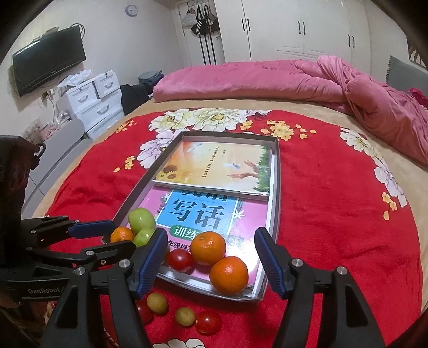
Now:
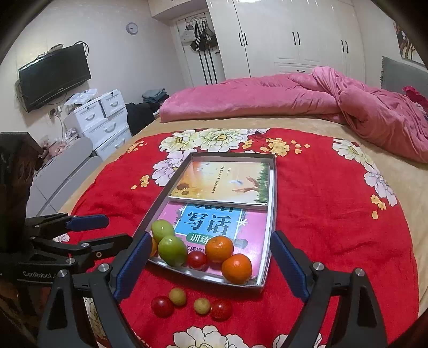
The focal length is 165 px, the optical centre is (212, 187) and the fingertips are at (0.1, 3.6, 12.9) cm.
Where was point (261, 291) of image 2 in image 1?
[257, 303]
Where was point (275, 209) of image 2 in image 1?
[278, 200]
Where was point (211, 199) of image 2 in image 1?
[202, 185]
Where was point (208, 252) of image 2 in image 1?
[194, 251]
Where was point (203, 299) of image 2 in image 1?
[187, 309]
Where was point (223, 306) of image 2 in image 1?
[211, 319]
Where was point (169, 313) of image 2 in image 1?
[147, 321]
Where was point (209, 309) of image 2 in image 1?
[193, 321]
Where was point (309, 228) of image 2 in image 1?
[317, 225]
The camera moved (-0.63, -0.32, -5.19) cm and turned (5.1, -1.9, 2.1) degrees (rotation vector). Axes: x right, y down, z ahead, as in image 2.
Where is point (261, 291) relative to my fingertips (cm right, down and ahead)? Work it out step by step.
Match in image 1: (257, 303)
Lens distortion: too large to triangulate
Depth ≈ 17.8 cm
Right of the camera ≈ 6.4 cm
Down from the camera ≈ 13.6 cm
From the fingertips = (right, down, depth) − fingertips = (6.4, 13.6, 17.8) − (0.1, 3.6, 12.9) = (6.3, 10.0, 4.9) cm
Between the fingers? no
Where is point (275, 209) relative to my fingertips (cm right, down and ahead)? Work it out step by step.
Match in image 1: (278, 200)
Lens distortion: small
Corrected for the turn = (278, 200) rotated by (-5.1, 1.9, -2.1) degrees = (286, 213)
Shift in x = 286 − 275 = 11 px
Pixels from centre = 286 − 212 = 74 px
Depth = (focal length × move right − pixels from centre × move ahead) ÷ shift = (165 × (-0.63) − 74 × (-5.19)) ÷ 11 = (-103.95 − (-384.06)) ÷ 11 = 280.11 ÷ 11 = 25.5 cm
Right of the camera ≈ 10.4 cm
Down from the camera ≈ 3.7 cm
From the fingertips = (right, down, depth) − fingertips = (10.4, 3.7, 25.5) − (0.1, 3.6, 12.9) = (10.3, 0.1, 12.6) cm
Between the fingers? no
